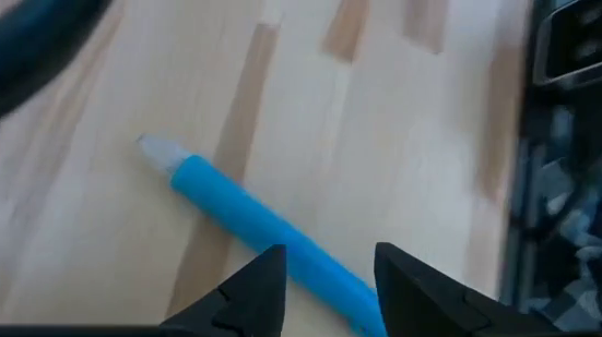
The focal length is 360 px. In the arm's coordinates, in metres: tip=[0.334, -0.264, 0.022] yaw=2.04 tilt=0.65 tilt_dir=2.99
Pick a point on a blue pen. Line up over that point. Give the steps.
Blue pen: pixel (255, 218)
Going straight down, the gripper lands at: (309, 261)
Error right in the image ≈ -0.020 m
Error up in the image ≈ 0.015 m
Image right, in the arm's axes = (cos(yaw), sin(yaw)) = (cos(2.04), sin(2.04)) = (-0.452, 0.892)
Image up, in the arm's axes = (-sin(yaw), cos(yaw)) = (-0.892, -0.452)
Move = error right · image right + error up · image up = -0.020 · (-0.452, 0.892) + 0.015 · (-0.892, -0.452) = (-0.004, -0.025) m
Target = tip + move = (0.334, -0.264) + (-0.004, -0.025) = (0.330, -0.289) m
Distance to move = √((-0.004)² + (-0.025)²) = 0.025 m
Lined up before moving (within 0.02 m)? 0.025 ≥ 0.02, so no
